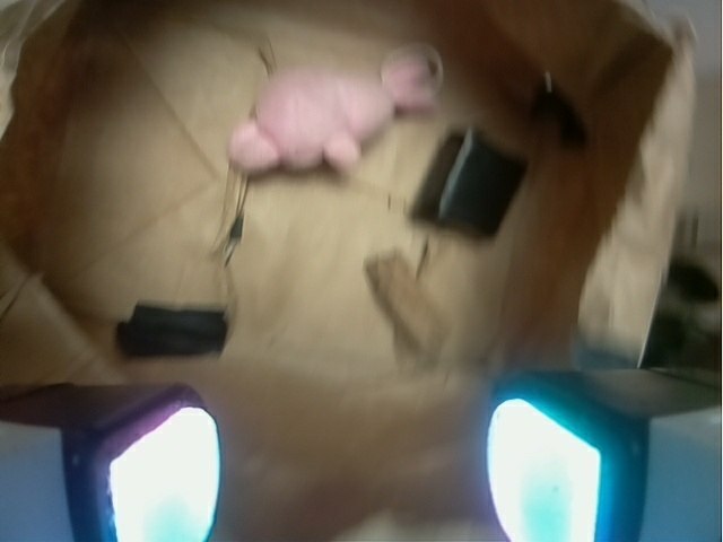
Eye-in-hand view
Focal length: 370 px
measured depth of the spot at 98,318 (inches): 7.4
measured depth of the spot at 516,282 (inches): 8.5
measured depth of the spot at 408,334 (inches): 8.0
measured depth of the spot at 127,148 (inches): 7.2
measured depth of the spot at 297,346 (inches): 8.2
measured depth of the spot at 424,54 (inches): 7.8
